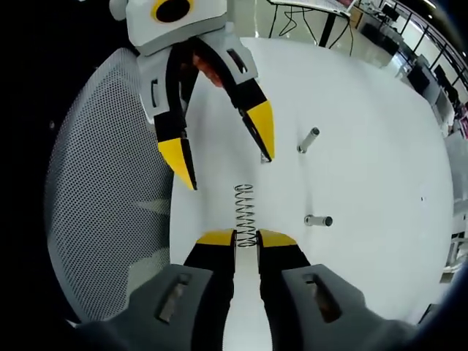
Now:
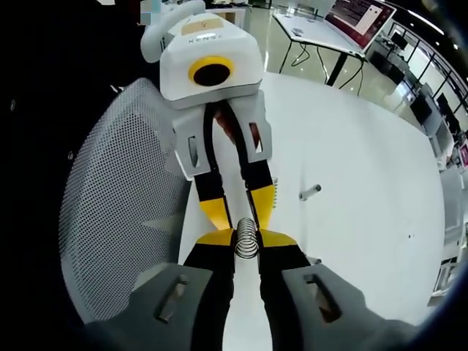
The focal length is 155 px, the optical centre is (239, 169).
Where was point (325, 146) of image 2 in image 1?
[320, 99]
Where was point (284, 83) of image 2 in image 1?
[273, 45]
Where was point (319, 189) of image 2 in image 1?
[317, 132]
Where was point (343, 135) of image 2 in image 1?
[337, 90]
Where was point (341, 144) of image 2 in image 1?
[337, 97]
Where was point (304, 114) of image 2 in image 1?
[293, 71]
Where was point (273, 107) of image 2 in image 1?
[260, 66]
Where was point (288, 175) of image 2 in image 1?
[282, 126]
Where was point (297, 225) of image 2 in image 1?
[299, 179]
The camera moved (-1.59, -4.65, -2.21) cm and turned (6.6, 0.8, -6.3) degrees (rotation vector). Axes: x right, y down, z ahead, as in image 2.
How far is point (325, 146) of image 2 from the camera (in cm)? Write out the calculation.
In image 1: (320, 99)
Lens distortion: too large to triangulate
Depth ≈ 32.2 cm
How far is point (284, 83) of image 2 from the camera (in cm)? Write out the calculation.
In image 1: (273, 45)
Lens distortion: too large to triangulate
Depth ≈ 41.6 cm
